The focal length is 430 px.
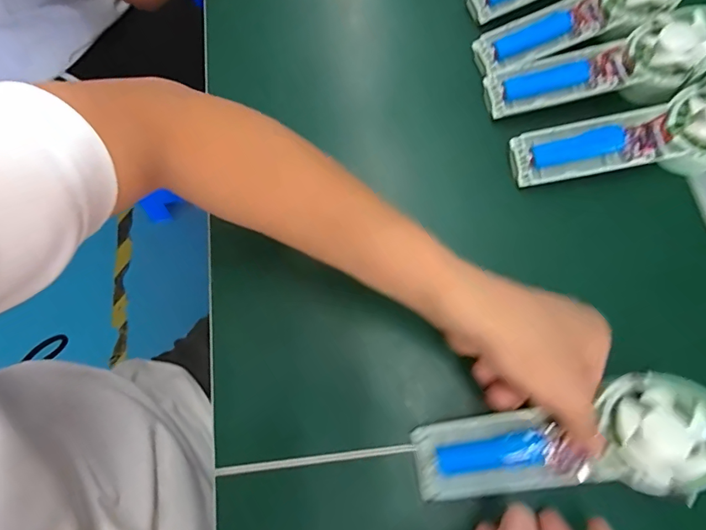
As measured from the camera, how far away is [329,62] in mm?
677

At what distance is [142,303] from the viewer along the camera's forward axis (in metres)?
1.12

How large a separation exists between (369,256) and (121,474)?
24.4 cm

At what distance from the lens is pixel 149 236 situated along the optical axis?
1122 millimetres

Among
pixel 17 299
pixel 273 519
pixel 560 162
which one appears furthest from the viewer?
pixel 273 519

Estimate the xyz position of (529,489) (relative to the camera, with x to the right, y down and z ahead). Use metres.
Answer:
(0.109, 0.138, 0.276)

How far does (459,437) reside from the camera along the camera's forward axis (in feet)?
0.94

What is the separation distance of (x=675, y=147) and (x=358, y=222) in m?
0.26

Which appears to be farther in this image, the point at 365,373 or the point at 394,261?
the point at 365,373

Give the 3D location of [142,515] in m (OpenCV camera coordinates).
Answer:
(-0.147, 0.173, 0.303)

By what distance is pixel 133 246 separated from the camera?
113.9 cm

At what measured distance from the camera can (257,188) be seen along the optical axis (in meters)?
0.26

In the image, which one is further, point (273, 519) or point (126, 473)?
point (273, 519)

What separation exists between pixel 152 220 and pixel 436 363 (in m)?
1.01

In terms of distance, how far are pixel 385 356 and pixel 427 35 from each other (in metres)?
0.58

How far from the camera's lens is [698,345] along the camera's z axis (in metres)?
0.36

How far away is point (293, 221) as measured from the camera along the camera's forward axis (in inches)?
10.67

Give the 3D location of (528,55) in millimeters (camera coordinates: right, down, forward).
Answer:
(154, -184, 370)

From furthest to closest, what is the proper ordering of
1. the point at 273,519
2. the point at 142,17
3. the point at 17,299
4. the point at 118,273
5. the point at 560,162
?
the point at 118,273 → the point at 142,17 → the point at 273,519 → the point at 560,162 → the point at 17,299

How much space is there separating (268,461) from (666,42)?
1.429 feet

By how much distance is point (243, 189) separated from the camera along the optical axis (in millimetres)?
261

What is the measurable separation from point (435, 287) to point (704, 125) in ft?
0.81

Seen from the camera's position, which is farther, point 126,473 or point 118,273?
point 118,273
